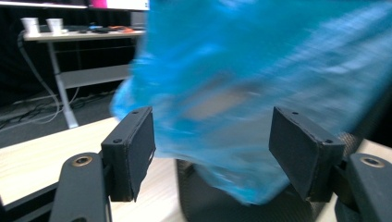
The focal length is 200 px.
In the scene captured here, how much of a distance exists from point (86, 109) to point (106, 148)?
2.201 m

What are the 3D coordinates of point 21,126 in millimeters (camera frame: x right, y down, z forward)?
(-1468, 126, 1667)

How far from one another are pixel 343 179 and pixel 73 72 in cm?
212.5

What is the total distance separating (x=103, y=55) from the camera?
6.547 ft

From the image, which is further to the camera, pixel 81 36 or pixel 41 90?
pixel 41 90

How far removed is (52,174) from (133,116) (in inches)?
13.89

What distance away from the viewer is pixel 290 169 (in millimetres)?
87

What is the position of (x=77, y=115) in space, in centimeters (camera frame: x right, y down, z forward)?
(-112.0, 3.8, 188.2)

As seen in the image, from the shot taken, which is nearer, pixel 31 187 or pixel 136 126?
pixel 136 126

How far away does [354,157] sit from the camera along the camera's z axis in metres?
0.065

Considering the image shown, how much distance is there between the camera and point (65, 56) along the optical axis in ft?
5.863

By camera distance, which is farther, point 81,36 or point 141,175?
point 81,36

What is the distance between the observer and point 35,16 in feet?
5.271

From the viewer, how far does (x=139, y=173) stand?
0.264ft

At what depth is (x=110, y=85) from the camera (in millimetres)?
2376

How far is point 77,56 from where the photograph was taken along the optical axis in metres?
1.861
